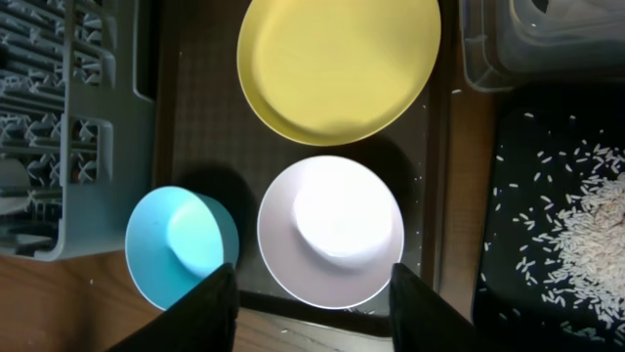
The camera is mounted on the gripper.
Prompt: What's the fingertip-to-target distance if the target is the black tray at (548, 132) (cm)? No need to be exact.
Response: 24

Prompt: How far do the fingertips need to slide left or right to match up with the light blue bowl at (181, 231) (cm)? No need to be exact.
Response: 14 to the left

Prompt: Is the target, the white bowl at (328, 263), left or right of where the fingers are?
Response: right

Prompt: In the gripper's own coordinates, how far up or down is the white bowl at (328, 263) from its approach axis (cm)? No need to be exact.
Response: 13 down

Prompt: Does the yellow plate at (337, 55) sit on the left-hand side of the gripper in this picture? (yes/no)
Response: No.

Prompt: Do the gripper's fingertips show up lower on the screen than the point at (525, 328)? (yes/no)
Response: No.

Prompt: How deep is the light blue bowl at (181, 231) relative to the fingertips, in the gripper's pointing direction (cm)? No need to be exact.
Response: 22

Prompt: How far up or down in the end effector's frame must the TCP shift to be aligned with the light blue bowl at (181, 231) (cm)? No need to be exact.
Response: 13 down

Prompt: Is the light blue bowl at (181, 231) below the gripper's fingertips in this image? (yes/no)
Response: No.

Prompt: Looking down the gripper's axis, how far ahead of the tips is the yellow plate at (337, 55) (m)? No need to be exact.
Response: 0.24

